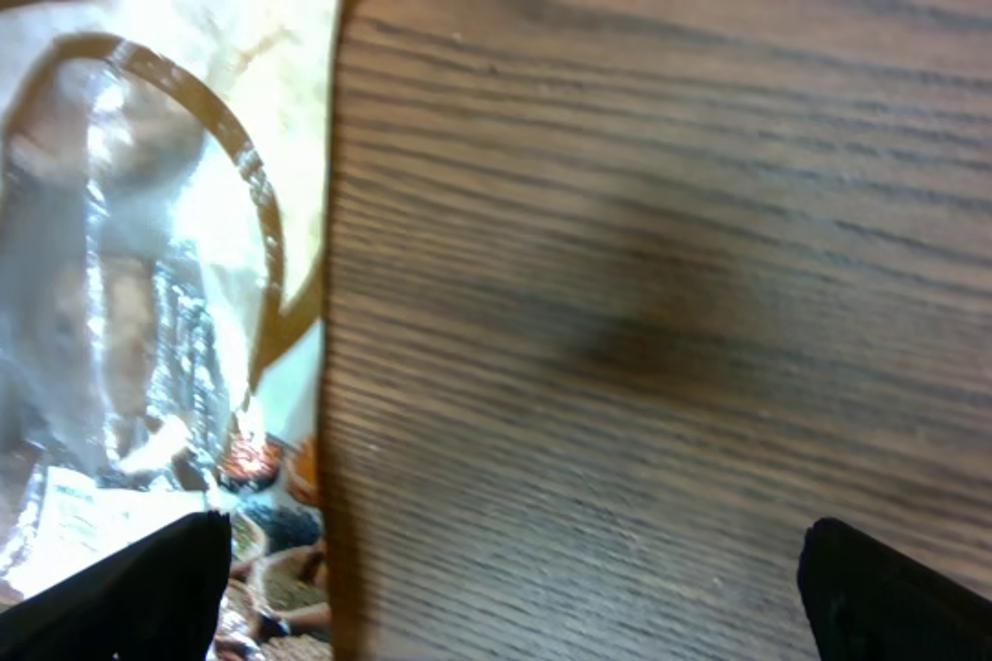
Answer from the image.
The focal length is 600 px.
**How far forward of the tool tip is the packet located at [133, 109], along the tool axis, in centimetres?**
6.3

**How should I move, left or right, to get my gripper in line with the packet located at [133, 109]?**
left

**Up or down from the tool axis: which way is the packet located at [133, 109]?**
up

